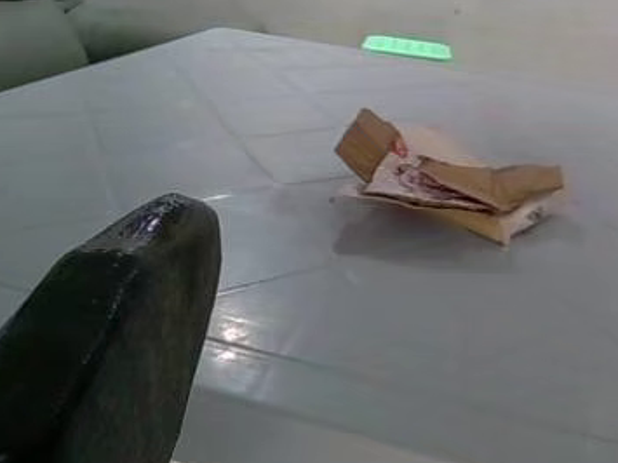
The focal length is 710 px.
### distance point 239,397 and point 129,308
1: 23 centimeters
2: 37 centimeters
1

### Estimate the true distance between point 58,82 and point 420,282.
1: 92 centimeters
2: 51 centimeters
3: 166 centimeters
2

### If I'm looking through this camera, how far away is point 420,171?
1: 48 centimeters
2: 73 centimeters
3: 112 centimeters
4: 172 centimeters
1

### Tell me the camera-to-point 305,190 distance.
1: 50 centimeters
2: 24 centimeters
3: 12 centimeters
1

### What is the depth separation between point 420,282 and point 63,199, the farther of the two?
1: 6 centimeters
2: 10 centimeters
1

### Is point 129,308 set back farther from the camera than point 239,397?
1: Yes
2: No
2

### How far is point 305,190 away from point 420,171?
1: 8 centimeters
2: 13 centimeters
1

